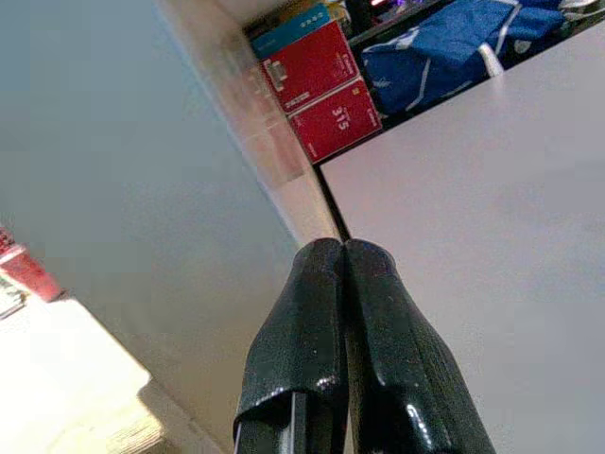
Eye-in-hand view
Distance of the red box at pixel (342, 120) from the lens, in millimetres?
It's roughly 715 mm from the lens.
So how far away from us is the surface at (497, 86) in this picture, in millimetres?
The camera is 620 mm from the surface at (497, 86).
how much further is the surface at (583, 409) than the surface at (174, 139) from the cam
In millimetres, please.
My estimate is 72 mm.
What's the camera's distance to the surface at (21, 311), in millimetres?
551 mm.
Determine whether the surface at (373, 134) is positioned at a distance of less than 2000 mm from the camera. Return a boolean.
true
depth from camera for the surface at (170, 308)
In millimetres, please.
About 151 mm from the camera.
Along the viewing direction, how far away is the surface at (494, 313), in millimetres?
Roughly 263 mm from the viewpoint.
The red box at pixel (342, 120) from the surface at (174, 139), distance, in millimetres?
The distance is about 629 mm.
